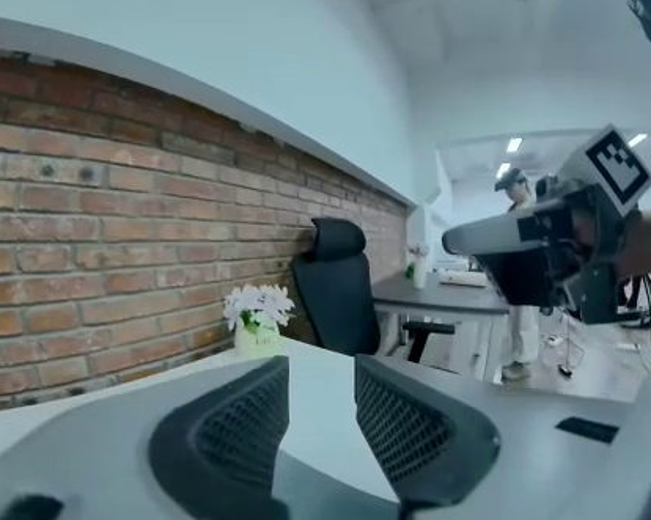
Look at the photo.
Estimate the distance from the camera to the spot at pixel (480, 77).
around 1.85 m
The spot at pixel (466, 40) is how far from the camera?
around 1.80 m
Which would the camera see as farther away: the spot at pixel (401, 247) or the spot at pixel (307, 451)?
the spot at pixel (401, 247)
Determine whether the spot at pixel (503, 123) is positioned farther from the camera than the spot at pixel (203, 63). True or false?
true
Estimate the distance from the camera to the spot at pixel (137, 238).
around 0.46 m
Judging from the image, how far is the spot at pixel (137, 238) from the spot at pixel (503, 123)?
around 2.94 m
